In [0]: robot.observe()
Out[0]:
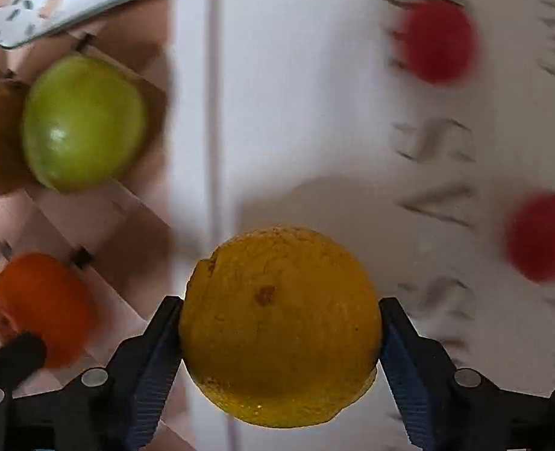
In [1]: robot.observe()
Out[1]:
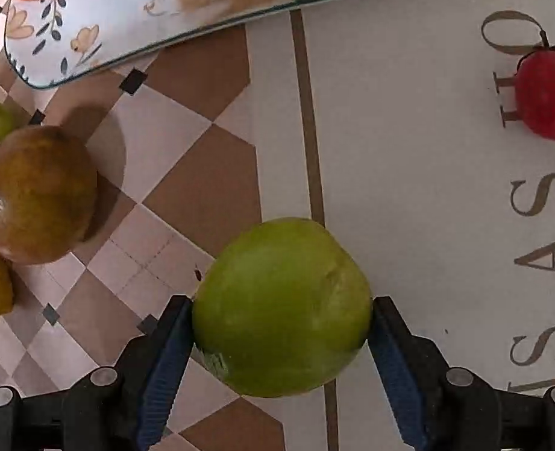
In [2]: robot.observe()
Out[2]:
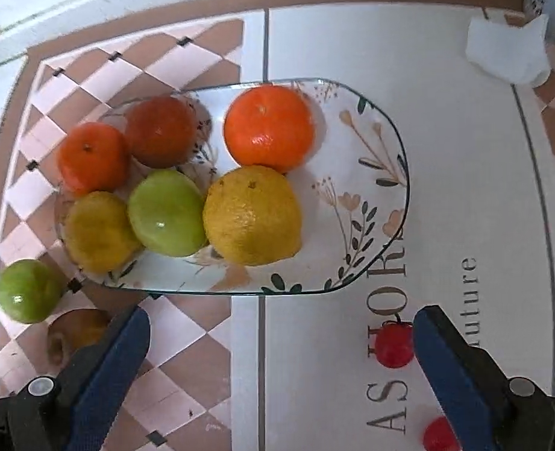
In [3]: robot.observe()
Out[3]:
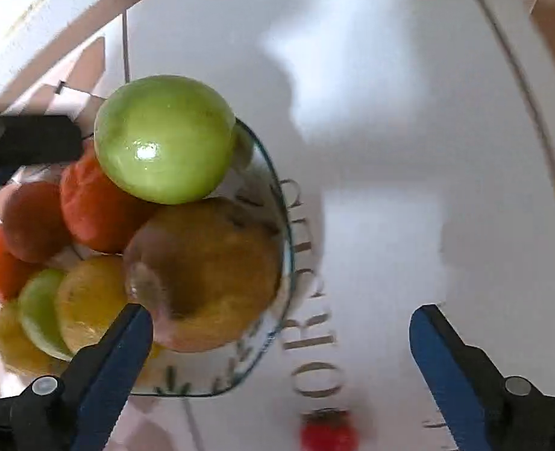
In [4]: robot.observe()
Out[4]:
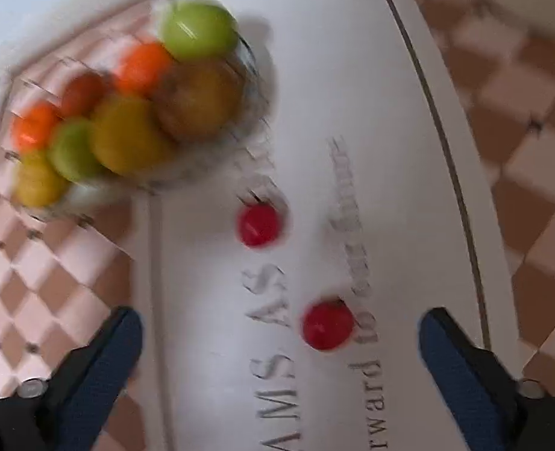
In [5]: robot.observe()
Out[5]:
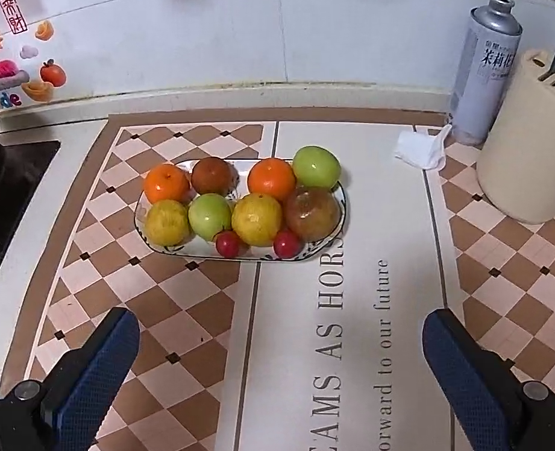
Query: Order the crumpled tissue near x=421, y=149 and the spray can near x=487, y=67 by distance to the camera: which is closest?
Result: The spray can.
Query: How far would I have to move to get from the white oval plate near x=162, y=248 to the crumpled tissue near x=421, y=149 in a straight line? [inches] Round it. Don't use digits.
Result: Sixteen inches.
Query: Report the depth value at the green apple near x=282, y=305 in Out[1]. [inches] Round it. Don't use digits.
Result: Four inches.
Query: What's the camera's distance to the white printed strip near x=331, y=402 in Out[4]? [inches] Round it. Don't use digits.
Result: Nine inches.
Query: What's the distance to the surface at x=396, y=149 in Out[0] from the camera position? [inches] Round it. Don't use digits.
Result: Five inches.
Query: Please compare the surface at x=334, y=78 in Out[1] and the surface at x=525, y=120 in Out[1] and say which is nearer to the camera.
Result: The surface at x=525, y=120 in Out[1].
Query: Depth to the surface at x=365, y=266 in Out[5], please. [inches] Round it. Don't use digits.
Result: Eighteen inches.
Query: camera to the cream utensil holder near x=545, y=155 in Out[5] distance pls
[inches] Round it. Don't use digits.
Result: Fourteen inches.
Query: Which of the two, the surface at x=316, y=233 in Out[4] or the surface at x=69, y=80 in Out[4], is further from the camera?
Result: The surface at x=69, y=80 in Out[4].
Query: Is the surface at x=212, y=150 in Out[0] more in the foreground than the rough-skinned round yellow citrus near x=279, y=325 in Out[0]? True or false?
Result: False.
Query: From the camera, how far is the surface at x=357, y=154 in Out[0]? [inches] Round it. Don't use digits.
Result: Five inches.
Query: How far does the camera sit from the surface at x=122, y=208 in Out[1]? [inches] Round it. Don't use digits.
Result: Seven inches.
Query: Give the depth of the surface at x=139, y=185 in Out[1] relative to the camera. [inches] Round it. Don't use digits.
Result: Seven inches.
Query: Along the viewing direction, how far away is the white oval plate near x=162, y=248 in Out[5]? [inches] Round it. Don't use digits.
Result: Eighteen inches.
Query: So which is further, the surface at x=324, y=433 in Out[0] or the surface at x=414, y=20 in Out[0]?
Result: The surface at x=324, y=433 in Out[0].
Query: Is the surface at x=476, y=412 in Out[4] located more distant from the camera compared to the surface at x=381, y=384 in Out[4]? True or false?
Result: False.
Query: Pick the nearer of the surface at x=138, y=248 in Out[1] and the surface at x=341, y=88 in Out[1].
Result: The surface at x=341, y=88 in Out[1].
